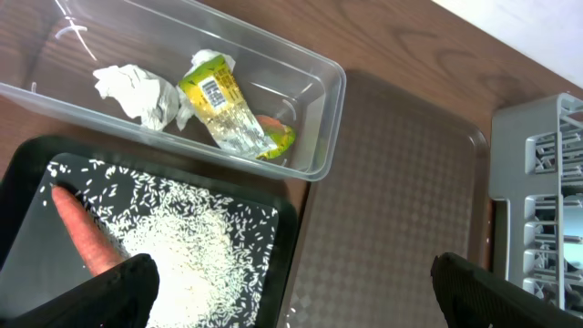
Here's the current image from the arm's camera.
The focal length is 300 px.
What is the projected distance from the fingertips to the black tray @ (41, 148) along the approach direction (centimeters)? Approx. 19.9 centimeters
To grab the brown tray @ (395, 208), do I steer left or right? Right
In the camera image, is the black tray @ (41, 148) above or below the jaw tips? Above
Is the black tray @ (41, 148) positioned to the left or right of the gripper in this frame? Left
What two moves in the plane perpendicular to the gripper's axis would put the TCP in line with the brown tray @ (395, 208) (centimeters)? Right 14.8 centimeters and down 17.5 centimeters
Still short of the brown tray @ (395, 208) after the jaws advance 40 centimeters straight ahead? No
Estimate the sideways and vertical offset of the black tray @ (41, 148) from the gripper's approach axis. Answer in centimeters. Left 25.3 centimeters and down 4.3 centimeters
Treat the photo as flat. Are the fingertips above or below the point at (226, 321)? Above
